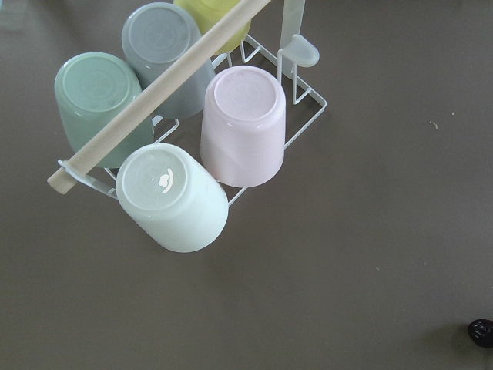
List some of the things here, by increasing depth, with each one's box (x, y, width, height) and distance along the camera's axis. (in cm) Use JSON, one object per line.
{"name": "white cup", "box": [116, 143, 112, 109], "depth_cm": 22.9}
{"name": "green cup", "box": [54, 52, 100, 116], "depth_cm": 24.3}
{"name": "pink cup", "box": [200, 66, 86, 121], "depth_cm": 25.0}
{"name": "gray cup", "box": [122, 2, 93, 117], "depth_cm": 25.3}
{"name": "black round object", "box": [468, 319, 25, 29], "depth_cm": 35.9}

